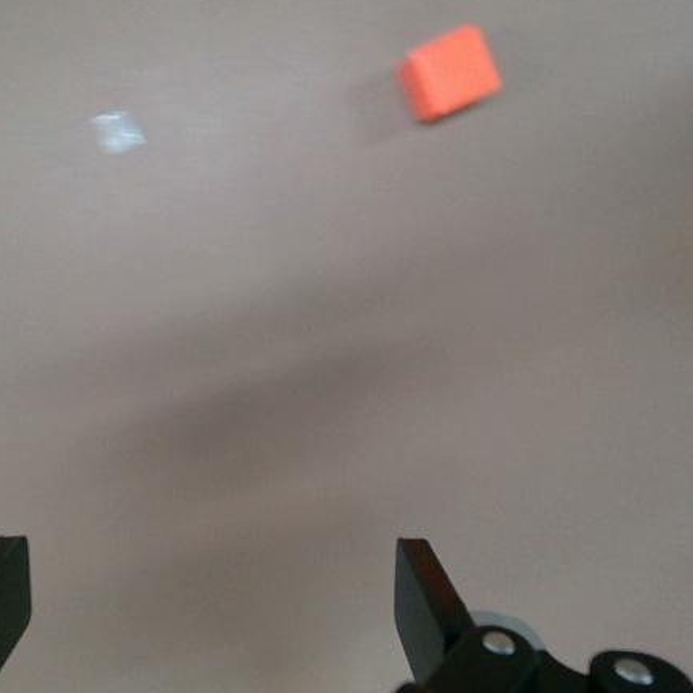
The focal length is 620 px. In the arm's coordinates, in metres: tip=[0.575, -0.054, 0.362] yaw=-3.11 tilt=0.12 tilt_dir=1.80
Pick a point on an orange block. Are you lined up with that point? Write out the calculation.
Orange block: at (447, 72)
Going straight down, the gripper lands at: (231, 300)
Offset right in the image ≈ 0.167 m
Offset up in the image ≈ 0.174 m
Image right, in the arm's axes = (cos(yaw), sin(yaw)) = (cos(-3.11), sin(-3.11)) = (-1.000, -0.032)
Image up, in the arm's axes = (-sin(yaw), cos(yaw)) = (0.032, -1.000)
Move = offset right * image right + offset up * image up = 0.167 * (-1.000, -0.032) + 0.174 * (0.032, -1.000) = (-0.161, -0.179) m
Goal = tip + move = (0.575, -0.054) + (-0.161, -0.179) = (0.414, -0.233) m
Distance to move = sqrt((-0.161)^2 + (-0.179)^2) = 0.241 m
Lined up (within 0.02 m)? 0.241 >= 0.02, so no
